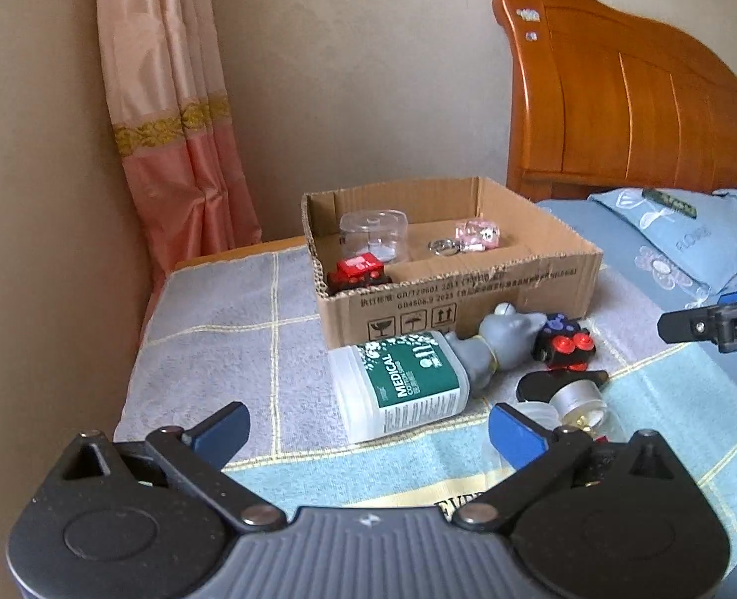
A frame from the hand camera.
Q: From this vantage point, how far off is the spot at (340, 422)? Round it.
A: about 25 cm
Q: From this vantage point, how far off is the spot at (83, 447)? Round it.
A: about 7 cm
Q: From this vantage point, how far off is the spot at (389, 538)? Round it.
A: about 5 cm
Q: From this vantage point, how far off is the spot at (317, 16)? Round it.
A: about 73 cm
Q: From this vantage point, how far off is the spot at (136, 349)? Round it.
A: about 62 cm
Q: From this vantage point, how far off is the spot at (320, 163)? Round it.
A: about 95 cm
